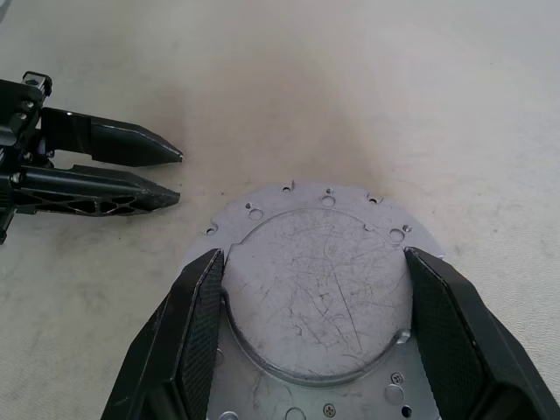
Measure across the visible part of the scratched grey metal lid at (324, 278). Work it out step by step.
Real span ≈ 6.7 cm
Opposite edges: (246, 197), (390, 348)
Span in pixels = √((390 − 246)² + (348 − 197)²) = 209 px
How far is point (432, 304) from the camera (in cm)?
8.6
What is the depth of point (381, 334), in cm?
9.1
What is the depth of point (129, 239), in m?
0.182
